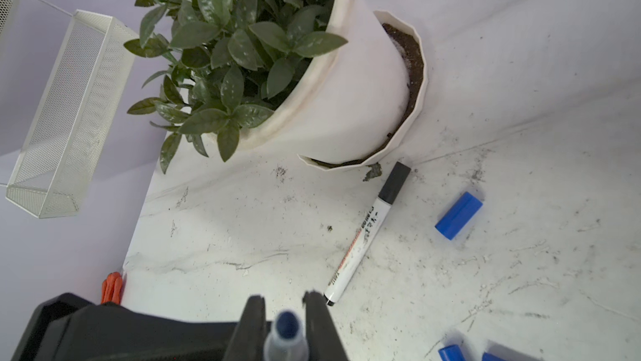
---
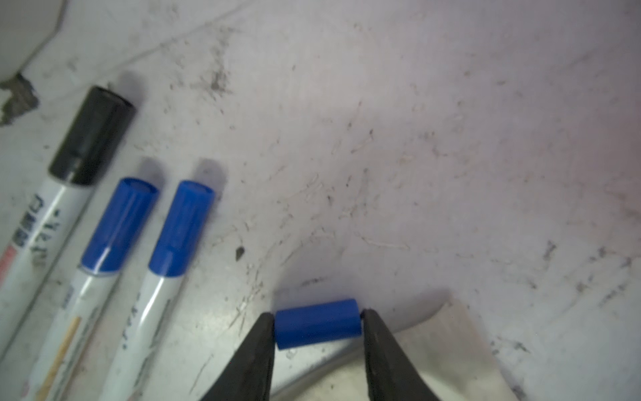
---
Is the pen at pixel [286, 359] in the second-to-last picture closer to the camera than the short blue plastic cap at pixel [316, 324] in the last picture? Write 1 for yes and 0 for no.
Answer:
1
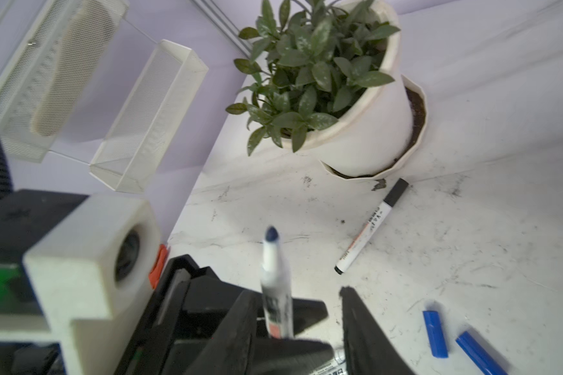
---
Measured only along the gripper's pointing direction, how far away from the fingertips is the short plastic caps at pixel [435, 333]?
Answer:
5.5cm.
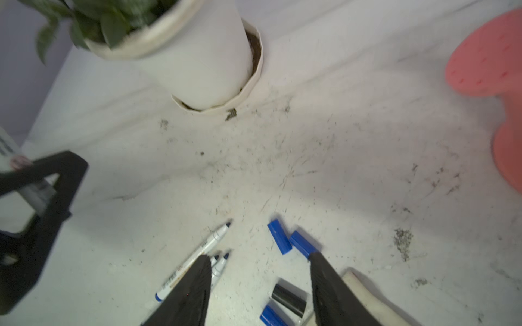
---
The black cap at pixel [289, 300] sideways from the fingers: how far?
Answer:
3.4cm to the right.
